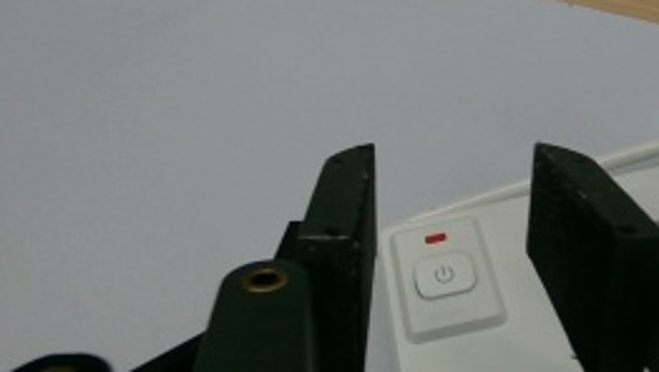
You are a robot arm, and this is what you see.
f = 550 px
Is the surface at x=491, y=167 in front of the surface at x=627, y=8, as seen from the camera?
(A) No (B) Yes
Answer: (B) Yes
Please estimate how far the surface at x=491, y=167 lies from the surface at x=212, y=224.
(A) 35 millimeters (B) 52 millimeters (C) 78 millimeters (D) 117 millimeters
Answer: (D) 117 millimeters
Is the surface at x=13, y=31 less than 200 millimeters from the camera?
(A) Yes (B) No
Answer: (B) No
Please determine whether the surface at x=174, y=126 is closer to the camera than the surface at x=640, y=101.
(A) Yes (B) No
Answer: (B) No
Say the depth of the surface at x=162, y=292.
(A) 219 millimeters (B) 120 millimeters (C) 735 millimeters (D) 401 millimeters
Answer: (A) 219 millimeters
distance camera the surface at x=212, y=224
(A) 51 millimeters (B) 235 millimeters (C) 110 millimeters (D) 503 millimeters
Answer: (B) 235 millimeters
